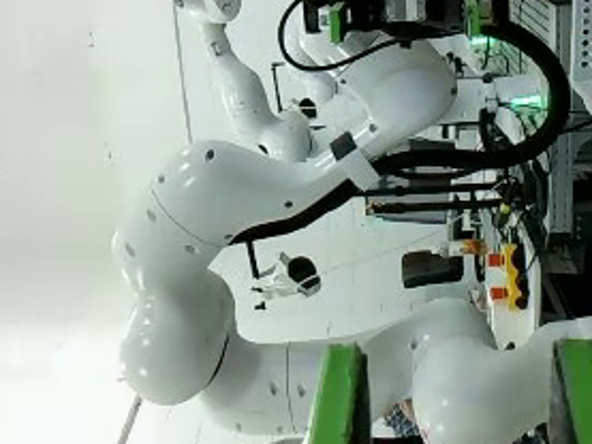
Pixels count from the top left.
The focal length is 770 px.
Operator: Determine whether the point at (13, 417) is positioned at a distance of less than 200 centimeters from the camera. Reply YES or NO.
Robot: NO
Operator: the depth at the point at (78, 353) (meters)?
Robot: 4.365 meters, roughly.
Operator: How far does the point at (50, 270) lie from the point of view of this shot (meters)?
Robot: Approximately 5.109 meters.
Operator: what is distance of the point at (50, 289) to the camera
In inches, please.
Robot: I'd say 192.7 inches.
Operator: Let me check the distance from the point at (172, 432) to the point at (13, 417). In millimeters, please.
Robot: Close to 896 millimeters.
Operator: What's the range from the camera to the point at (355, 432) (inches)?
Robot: 4.8 inches, roughly.
